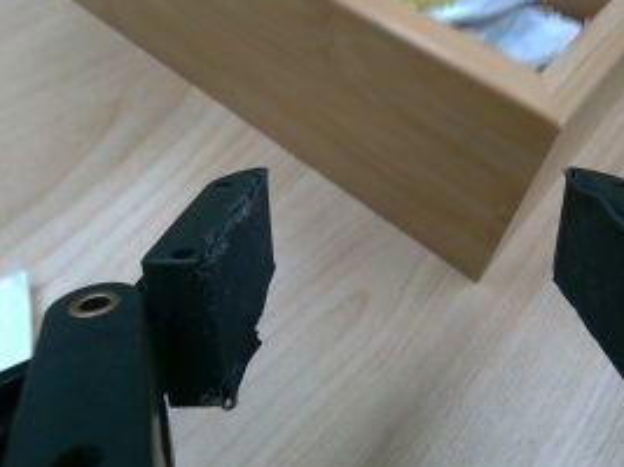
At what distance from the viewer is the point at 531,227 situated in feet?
0.58

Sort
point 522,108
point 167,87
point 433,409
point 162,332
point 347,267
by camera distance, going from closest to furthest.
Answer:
point 162,332
point 522,108
point 433,409
point 347,267
point 167,87

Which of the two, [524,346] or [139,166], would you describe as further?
[139,166]

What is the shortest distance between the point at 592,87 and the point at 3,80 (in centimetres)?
22.0

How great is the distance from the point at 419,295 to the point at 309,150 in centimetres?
6.5

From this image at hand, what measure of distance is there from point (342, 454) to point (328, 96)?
103 millimetres

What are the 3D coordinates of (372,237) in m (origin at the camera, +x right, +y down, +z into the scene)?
(0.021, 0.001, 0.175)

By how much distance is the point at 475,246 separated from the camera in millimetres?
151

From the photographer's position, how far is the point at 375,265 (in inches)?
6.64

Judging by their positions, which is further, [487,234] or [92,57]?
[92,57]

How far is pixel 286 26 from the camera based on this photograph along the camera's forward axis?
14.9 centimetres

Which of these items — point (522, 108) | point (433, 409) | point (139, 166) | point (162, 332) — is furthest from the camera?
point (139, 166)

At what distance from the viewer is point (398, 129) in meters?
0.14

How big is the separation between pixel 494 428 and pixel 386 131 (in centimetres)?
9.1

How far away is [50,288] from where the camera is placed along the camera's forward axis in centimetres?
16.8

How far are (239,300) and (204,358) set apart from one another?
1.2cm

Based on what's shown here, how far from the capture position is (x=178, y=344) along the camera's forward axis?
0.07 m

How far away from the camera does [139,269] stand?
17.0cm

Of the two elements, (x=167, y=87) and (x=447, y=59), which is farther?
(x=167, y=87)

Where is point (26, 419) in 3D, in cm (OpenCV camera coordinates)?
(-2.7, 1.7, 5.2)

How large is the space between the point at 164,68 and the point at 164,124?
0.111 ft

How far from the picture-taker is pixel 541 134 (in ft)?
0.35

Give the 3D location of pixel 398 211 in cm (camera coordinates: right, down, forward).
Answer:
(3.0, -0.8, 17.0)
